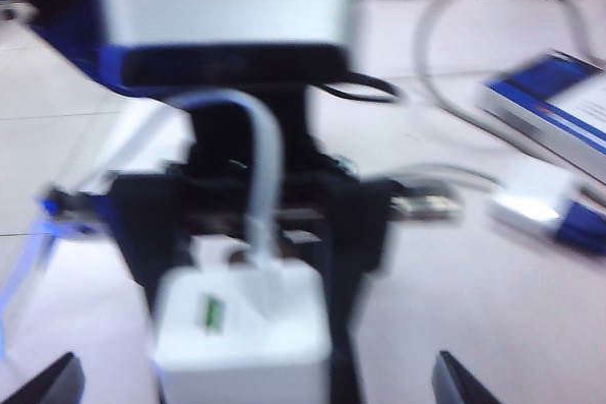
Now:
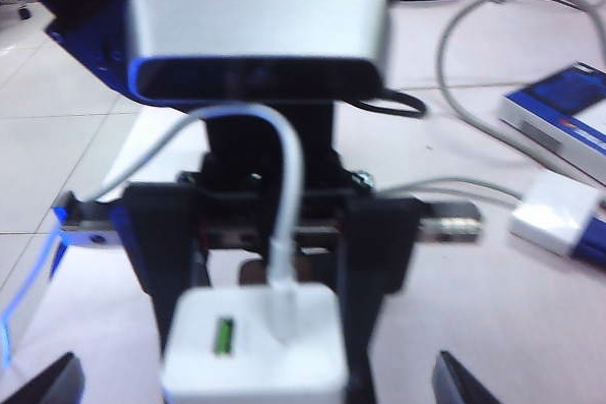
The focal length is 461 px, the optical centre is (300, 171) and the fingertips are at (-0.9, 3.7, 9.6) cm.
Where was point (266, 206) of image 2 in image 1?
[244, 187]
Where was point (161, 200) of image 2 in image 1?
[144, 188]
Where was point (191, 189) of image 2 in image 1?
[174, 177]
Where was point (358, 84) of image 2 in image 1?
[325, 68]
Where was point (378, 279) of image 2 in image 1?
[357, 257]
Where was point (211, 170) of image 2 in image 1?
[196, 160]
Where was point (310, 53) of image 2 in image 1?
[280, 38]
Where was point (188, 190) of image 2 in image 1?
[171, 178]
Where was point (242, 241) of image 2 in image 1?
[225, 226]
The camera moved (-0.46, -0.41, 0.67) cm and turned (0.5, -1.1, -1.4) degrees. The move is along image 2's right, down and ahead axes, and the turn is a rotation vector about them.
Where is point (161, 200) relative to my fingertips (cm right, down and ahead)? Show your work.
In image 1: (144, 188)
Lens distortion: small
With the camera's turn undone = (144, 188) rotated by (-0.5, 1.1, 1.4) degrees = (153, 188)
Shift in y = 188 - 200 = -12 px
Pixels from centre = 188 - 171 = 17 px
Depth = (focal length * move down - pixels from centre * move ahead) / shift = (461 * (-0.41) - 17 * 0.67) / (-12) = (-189.01 - 11.39) / (-12) = -200.4 / (-12) = 16.7 cm
Right of the camera = (x - centre x) * depth / focal length = (161 - 300) * 16.7 / 461 = -5.0 cm
Down from the camera = (y - centre y) * depth / focal length = (200 - 171) * 16.7 / 461 = 1.1 cm
Offset = (right, down, depth) - fingertips = (-5.0, 1.1, 16.7) - (-0.9, 3.7, 9.6) = (-4.1, -2.6, 7.1) cm
Between the fingers? no
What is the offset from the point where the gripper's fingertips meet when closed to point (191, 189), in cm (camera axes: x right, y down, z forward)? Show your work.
In image 1: (174, 177)
Lens distortion: small
With the camera's turn undone = (174, 177) rotated by (-0.5, 1.1, 1.4) degrees = (183, 178)
Shift in y = 178 - 189 = -11 px
Pixels from centre = 178 - 171 = 7 px
Depth = (focal length * move down - pixels from centre * move ahead) / shift = (461 * (-0.41) - 7 * 0.67) / (-11) = (-189.01 - 4.69) / (-11) = -193.7 / (-11) = 17.6 cm
Right of the camera = (x - centre x) * depth / focal length = (191 - 300) * 17.6 / 461 = -4.2 cm
Down from the camera = (y - centre y) * depth / focal length = (189 - 171) * 17.6 / 461 = 0.7 cm
Offset = (right, down, depth) - fingertips = (-4.2, 0.7, 17.6) - (-0.9, 3.7, 9.6) = (-3.3, -3.0, 8.0) cm
Between the fingers? no
